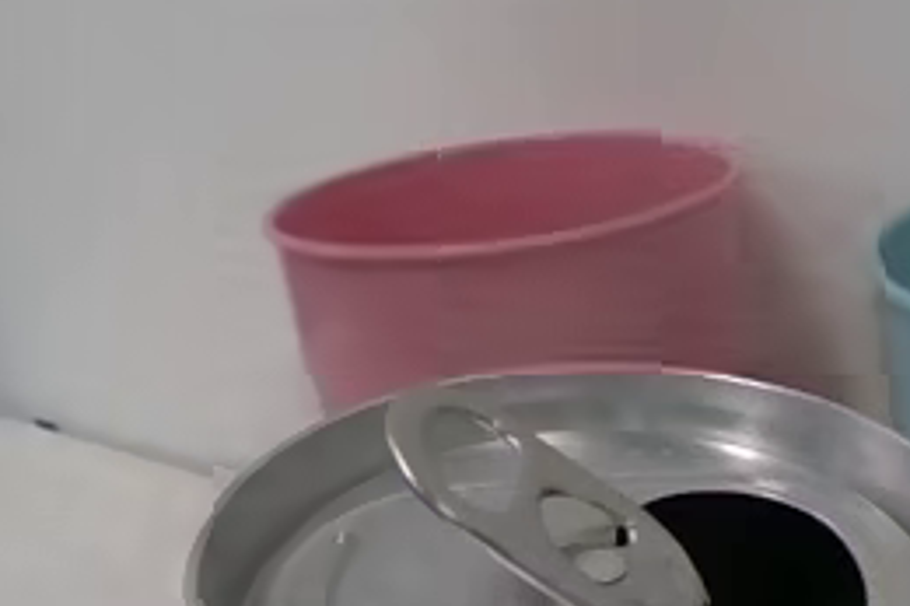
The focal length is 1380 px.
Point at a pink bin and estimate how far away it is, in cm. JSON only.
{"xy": [554, 246], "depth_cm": 40.9}
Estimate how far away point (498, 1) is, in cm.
56.2
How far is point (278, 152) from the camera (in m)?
0.681
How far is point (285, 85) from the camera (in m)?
0.659
